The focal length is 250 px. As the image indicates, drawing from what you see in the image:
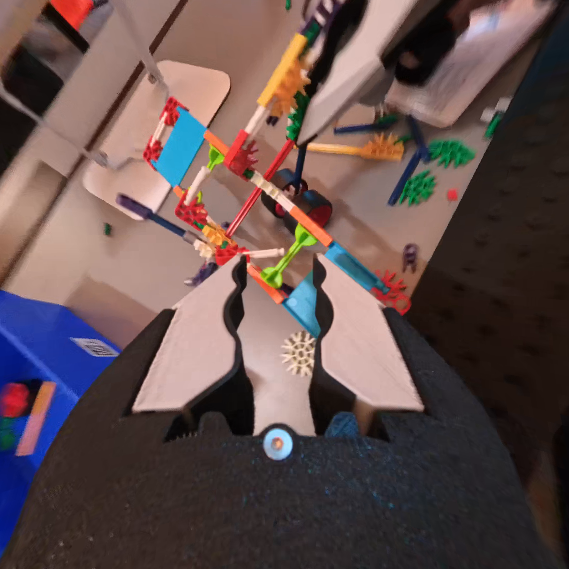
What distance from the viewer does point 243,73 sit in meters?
0.323

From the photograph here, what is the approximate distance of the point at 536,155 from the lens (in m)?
0.184

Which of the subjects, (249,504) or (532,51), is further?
(532,51)

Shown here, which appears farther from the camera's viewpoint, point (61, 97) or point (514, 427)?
point (61, 97)

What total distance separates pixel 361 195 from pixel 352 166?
0.108 feet

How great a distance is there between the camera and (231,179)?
293mm

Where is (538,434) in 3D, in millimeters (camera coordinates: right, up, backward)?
(149, -87, -149)

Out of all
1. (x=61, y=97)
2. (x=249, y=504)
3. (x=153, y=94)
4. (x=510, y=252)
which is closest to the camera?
(x=249, y=504)

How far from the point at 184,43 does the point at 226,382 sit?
512 mm

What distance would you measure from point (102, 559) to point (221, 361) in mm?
41

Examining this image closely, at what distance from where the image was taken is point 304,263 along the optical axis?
245 mm

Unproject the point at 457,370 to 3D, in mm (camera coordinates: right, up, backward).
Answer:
(116, -57, -170)

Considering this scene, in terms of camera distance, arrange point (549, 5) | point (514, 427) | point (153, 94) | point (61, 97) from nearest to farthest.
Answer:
point (514, 427)
point (549, 5)
point (153, 94)
point (61, 97)

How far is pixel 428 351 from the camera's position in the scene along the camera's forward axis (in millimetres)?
76

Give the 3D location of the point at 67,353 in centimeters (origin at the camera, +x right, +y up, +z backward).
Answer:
(-18.9, -5.9, -22.0)

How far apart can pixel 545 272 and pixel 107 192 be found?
1.559 feet

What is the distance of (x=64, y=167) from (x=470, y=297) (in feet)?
1.874

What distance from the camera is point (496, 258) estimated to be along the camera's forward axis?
17.7 centimetres

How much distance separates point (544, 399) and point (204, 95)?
45.0 centimetres

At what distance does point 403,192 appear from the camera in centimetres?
22.3

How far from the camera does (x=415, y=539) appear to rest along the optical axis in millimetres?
40

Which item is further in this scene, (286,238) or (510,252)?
(286,238)

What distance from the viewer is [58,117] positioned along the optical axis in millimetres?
441
